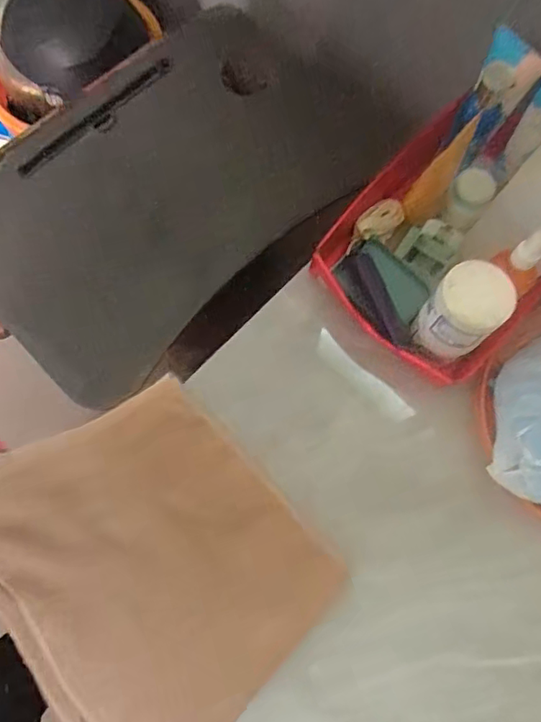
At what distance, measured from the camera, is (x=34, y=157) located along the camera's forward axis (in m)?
0.768

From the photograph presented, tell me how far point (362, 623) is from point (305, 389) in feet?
0.929

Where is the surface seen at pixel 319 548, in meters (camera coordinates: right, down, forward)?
(0.059, 0.224, 0.621)

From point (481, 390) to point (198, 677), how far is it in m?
0.450

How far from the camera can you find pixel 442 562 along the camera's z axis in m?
0.606

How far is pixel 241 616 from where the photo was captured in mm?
571

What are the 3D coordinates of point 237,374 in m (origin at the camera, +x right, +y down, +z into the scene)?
(-0.043, 0.018, 0.679)

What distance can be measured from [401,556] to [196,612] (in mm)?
242

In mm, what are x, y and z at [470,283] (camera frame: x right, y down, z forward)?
(207, -79, 546)

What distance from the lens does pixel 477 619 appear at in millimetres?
594

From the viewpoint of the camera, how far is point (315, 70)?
29.44 inches

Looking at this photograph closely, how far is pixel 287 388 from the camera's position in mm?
679

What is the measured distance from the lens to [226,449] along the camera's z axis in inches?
25.74

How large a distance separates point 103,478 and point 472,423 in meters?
0.441

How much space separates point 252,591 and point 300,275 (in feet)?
1.299

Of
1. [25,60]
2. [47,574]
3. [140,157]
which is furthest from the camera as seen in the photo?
[25,60]

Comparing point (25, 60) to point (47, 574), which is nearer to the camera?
point (47, 574)

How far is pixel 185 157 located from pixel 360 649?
69.6 centimetres

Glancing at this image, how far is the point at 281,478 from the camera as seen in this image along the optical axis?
0.651m

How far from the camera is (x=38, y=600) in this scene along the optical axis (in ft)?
1.579

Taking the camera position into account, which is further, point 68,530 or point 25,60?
point 25,60

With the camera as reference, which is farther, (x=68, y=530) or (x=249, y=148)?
(x=249, y=148)

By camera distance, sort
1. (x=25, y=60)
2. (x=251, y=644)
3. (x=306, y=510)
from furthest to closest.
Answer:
(x=25, y=60), (x=306, y=510), (x=251, y=644)
